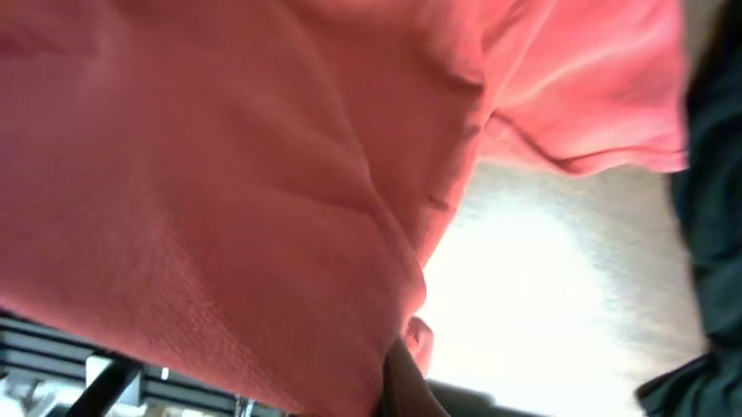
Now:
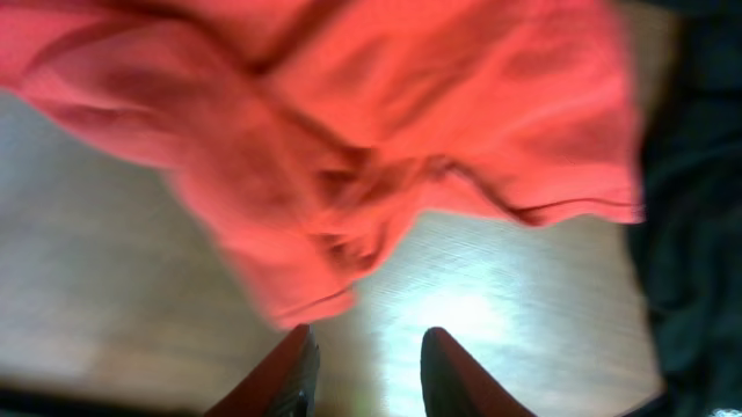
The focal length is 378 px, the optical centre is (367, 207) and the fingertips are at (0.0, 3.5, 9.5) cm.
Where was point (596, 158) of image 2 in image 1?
[642, 103]
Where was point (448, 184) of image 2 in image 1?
[491, 131]
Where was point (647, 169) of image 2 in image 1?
[693, 115]
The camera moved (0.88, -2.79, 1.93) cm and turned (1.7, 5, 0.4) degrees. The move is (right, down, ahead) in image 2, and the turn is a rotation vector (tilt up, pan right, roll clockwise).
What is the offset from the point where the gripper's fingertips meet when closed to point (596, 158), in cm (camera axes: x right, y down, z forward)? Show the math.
Same point in image 1: (642, 103)
Lens distortion: small
Corrected for the turn = (642, 103) rotated by (-1.7, -5, -0.4) degrees = (592, 119)
Disparity in y = 119 - 158 = -39 px
Pixels from centre = 119 - 207 = -88 px
Depth = (focal length · move down - pixels from centre · move ahead) / disparity = (378 · (-2.79) - (-88) · 1.93) / (-39) = (-1054.62 - (-169.84)) / (-39) = -884.78 / (-39) = 22.7 cm
Right of the camera = (x - centre x) · depth / focal length = (596 - 367) · 22.7 / 378 = 13.8 cm
Down from the camera = (y - centre y) · depth / focal length = (158 - 207) · 22.7 / 378 = -2.9 cm
Offset = (right, down, depth) - fingertips = (13.8, -2.9, 22.7) - (0.0, 3.5, 9.5) = (13.8, -6.4, 13.2) cm
Is that point where the fingertips would close? no
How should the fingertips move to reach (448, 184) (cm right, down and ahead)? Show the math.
Same point in image 1: (491, 131)
Lens distortion: small
Corrected for the turn = (491, 131) rotated by (-1.7, -5, -0.4) degrees = (454, 144)
Disparity in y = 144 - 184 = -40 px
Pixels from centre = 144 - 207 = -63 px
Depth = (focal length · move down - pixels from centre · move ahead) / disparity = (378 · (-2.79) - (-63) · 1.93) / (-40) = (-1054.62 - (-121.59)) / (-40) = -933.03 / (-40) = 23.3 cm
Right of the camera = (x - centre x) · depth / focal length = (448 - 367) · 23.3 / 378 = 5.0 cm
Down from the camera = (y - centre y) · depth / focal length = (184 - 207) · 23.3 / 378 = -1.4 cm
Offset = (right, down, depth) - fingertips = (5.0, -1.4, 23.3) - (0.0, 3.5, 9.5) = (5.0, -4.9, 13.8) cm
Is that point where the fingertips would close? no
